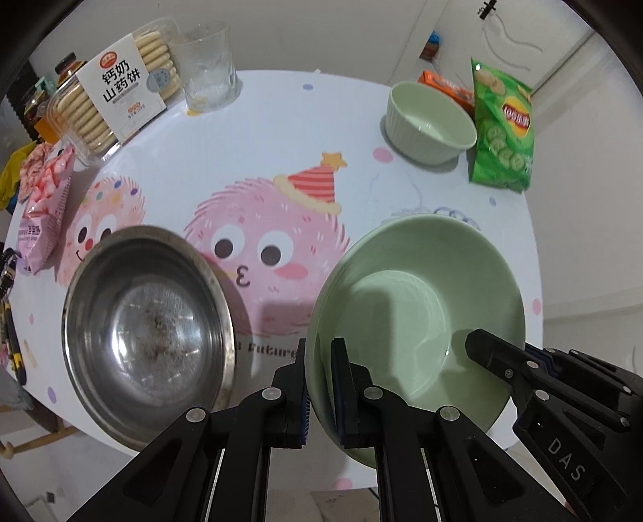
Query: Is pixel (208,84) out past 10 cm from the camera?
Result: Yes.
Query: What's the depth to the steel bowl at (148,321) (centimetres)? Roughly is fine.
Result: 19
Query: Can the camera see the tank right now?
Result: No.
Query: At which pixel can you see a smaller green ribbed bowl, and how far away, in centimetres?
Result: (430,120), 26 cm
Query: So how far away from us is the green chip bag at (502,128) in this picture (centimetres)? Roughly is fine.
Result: 21
